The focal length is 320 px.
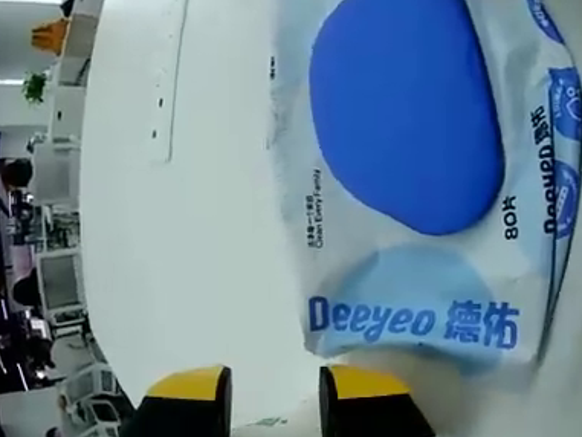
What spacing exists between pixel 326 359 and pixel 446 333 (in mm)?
84

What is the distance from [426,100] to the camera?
10.2 cm

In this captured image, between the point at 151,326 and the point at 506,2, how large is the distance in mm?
431

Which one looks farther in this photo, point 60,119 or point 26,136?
point 26,136

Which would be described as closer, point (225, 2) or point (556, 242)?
point (556, 242)

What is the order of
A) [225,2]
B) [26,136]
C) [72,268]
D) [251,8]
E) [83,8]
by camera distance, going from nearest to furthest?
1. [251,8]
2. [225,2]
3. [72,268]
4. [83,8]
5. [26,136]

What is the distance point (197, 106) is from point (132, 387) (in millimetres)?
533

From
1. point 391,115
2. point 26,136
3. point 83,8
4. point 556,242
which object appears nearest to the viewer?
point 556,242

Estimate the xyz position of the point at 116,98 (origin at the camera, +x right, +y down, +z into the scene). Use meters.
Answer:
(-0.277, -0.192, 0.439)

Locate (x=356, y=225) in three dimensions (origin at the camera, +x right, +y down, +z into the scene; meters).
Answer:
(0.026, 0.003, 0.129)

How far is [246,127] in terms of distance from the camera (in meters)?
0.206

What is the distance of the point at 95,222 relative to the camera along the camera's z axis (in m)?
0.566

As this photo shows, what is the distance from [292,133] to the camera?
142mm

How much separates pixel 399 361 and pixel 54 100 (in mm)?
3481

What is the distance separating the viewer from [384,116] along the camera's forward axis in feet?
0.373

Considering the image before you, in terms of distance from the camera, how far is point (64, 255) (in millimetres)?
1990

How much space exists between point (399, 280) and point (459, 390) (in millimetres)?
60

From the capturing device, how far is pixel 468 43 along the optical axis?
9.0 centimetres

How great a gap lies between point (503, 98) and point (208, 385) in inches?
5.29

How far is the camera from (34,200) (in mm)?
1938

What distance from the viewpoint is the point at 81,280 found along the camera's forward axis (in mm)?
2090

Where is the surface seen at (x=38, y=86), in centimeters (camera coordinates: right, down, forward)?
(-277.9, -146.9, 255.9)

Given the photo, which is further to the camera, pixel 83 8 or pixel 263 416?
pixel 83 8
